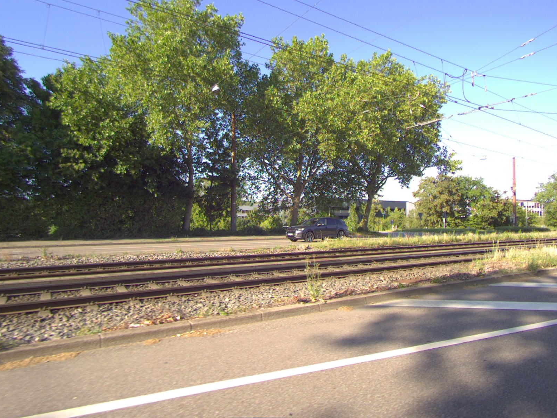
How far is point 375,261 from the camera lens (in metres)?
11.5

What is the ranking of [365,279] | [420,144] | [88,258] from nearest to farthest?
[365,279], [88,258], [420,144]

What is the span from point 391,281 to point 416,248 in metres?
8.91

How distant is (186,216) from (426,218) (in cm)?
6026

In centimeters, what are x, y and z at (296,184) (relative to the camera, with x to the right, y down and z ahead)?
(188, -246, 3582)

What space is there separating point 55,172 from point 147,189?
6217 millimetres

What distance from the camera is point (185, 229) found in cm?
2797

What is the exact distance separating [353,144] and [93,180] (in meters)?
20.0

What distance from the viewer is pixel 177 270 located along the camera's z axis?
8521 mm

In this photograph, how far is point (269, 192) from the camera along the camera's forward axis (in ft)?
136

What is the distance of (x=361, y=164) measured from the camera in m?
47.3

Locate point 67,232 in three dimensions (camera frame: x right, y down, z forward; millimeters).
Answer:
(-14488, 1587, 22831)

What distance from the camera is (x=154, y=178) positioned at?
27760 millimetres

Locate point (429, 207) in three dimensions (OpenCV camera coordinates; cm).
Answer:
(3183, -33, 7435)

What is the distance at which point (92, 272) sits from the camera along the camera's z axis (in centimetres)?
830

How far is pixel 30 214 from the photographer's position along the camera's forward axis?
21668mm

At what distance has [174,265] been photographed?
936 cm

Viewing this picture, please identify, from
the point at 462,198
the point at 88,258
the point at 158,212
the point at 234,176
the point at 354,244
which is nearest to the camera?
the point at 88,258

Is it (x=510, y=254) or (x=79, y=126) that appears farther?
(x=79, y=126)

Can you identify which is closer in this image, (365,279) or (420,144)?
(365,279)

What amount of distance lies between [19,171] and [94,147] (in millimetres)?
5039

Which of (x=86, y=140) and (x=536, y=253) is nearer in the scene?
(x=536, y=253)

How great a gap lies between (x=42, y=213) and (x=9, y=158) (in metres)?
4.08
